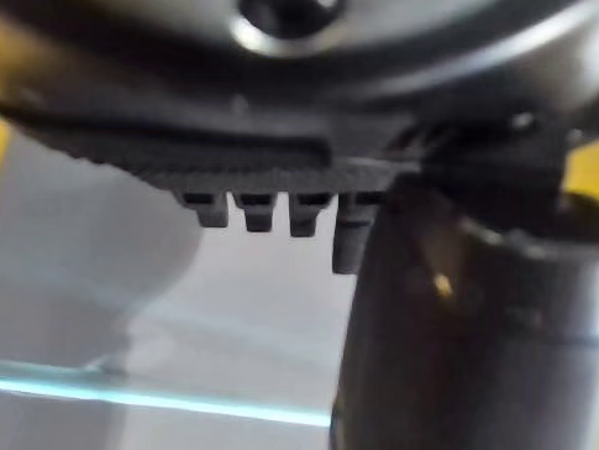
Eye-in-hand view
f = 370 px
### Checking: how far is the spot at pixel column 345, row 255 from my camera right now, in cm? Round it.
Depth: 14 centimetres.

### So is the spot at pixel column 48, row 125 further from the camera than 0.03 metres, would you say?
Yes

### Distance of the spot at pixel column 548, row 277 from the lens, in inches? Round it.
2 inches or so.

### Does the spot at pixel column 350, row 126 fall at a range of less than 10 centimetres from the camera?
Yes

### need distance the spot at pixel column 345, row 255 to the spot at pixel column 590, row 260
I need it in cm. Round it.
I get 10 centimetres.

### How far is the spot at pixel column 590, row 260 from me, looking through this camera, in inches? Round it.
I'd estimate 2 inches.

